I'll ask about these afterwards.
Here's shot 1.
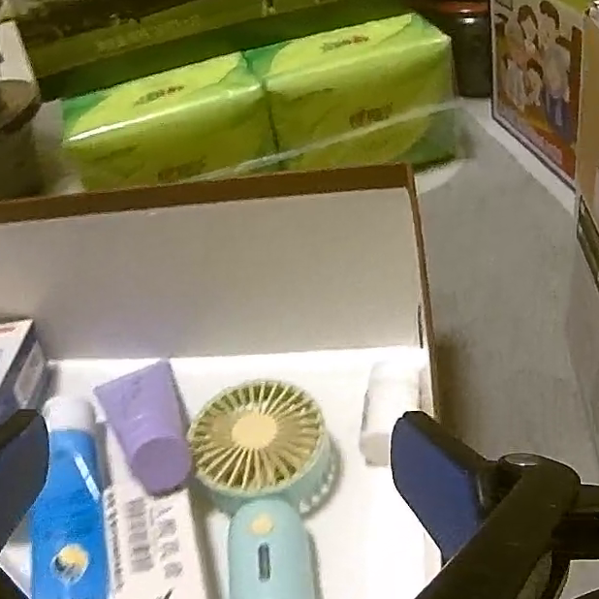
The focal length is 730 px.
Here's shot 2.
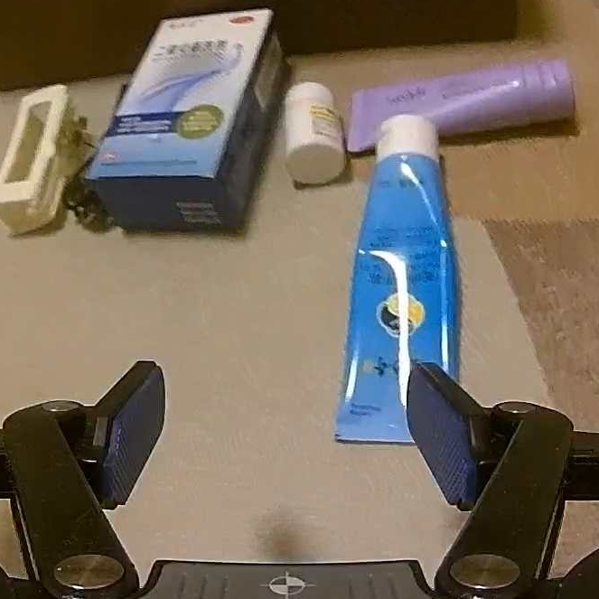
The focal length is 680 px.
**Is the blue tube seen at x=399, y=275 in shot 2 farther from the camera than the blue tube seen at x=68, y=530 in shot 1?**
No

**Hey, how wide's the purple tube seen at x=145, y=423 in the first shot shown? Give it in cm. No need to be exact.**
3cm

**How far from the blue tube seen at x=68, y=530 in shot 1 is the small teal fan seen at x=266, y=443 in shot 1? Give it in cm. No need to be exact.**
10cm

